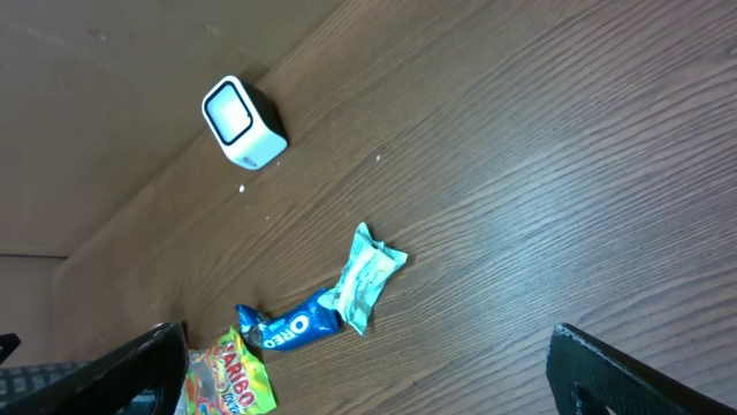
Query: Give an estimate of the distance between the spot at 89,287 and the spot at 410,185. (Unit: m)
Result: 0.858 m
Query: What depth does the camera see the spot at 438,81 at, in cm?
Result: 48.2 cm
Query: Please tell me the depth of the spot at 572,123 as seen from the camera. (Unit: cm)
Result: 39.1 cm
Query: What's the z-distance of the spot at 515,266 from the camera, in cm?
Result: 40.1 cm
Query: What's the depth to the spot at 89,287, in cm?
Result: 88.9 cm
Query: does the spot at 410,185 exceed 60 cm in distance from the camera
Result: no
